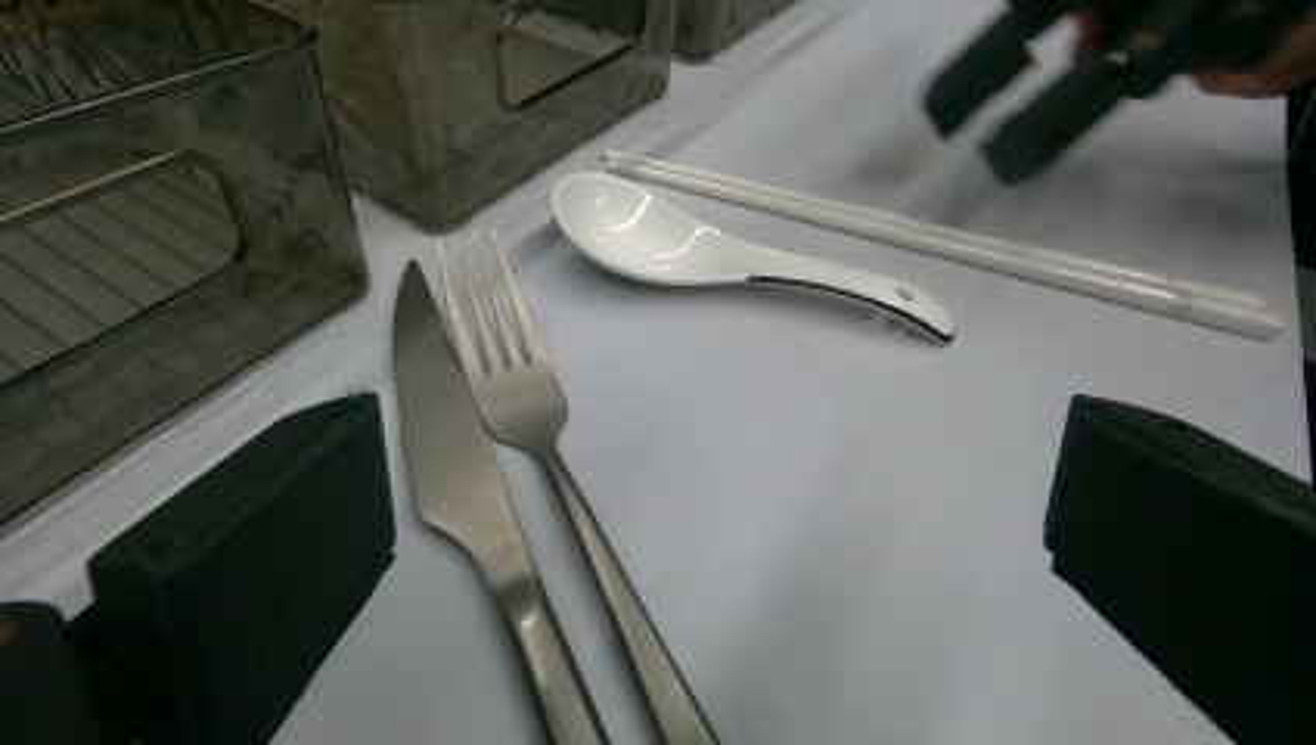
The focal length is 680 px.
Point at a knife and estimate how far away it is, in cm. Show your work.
Location: (457, 492)
Edges: (439, 528), (511, 500)
Apparent size = sqrt((511 - 439)^2 + (528 - 500)^2) = 77 px
Real size: about 1.8 cm
Distance from the camera = focal length * real size / apparent size = 680 * 1.8 / 77 = 15.9 cm
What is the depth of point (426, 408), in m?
0.18
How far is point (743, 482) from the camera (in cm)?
17.6
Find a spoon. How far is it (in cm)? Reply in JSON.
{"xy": [631, 231], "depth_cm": 22.4}
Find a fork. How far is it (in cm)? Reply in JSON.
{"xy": [510, 374], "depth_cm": 19.0}
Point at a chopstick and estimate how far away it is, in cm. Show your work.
Location: (1202, 302)
Edges: (607, 154), (1284, 323)
Apparent size = sqrt((1284 - 607)^2 + (323 - 154)^2) = 698 px
Real size: about 25.3 cm
Distance from the camera = focal length * real size / apparent size = 680 * 25.3 / 698 = 24.6 cm
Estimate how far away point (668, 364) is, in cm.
20.1
